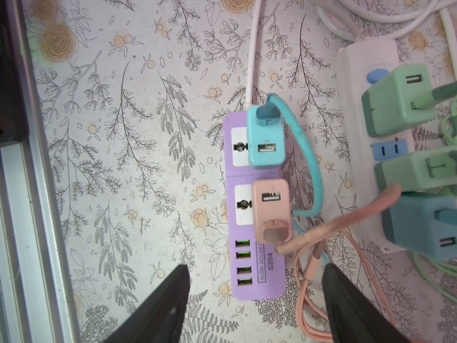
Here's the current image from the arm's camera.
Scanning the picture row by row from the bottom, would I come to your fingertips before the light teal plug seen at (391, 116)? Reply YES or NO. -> YES
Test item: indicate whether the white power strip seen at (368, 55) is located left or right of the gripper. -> right
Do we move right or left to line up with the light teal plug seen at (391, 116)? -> right
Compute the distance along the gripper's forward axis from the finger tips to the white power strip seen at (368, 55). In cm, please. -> about 15.0 centimeters
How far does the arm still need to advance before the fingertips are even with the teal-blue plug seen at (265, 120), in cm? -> about 6.4 centimeters
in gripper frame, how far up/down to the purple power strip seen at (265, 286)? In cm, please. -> down 7.7 centimeters
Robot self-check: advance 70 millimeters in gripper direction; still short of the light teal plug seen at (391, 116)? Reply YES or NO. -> YES
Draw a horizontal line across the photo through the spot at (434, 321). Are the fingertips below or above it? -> above
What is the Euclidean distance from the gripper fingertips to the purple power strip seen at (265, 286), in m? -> about 0.090 meters
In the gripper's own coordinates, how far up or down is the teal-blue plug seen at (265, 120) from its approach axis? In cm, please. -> up 5.8 centimeters
